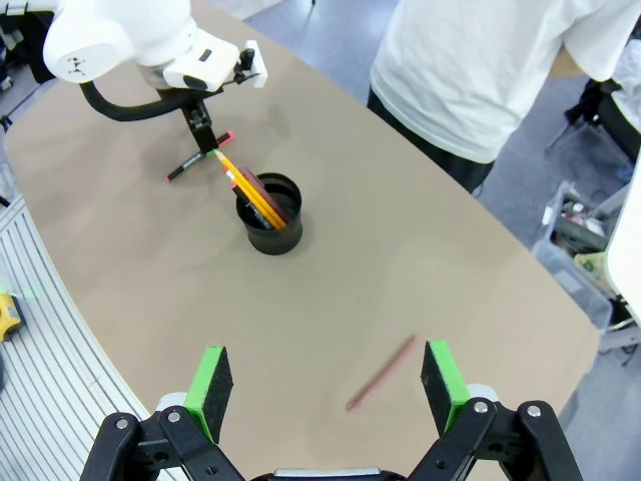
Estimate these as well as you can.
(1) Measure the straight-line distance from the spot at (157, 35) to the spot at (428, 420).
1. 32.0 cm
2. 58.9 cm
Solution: 2. 58.9 cm
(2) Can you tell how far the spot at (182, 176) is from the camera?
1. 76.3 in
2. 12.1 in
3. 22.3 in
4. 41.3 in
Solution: 3. 22.3 in
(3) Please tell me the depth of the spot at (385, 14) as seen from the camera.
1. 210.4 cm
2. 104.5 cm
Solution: 1. 210.4 cm
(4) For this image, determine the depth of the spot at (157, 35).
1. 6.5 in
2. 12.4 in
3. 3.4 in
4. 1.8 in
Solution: 2. 12.4 in
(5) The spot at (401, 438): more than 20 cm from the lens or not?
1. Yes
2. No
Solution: 1. Yes
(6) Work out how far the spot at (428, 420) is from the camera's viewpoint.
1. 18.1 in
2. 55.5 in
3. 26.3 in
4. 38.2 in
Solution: 1. 18.1 in
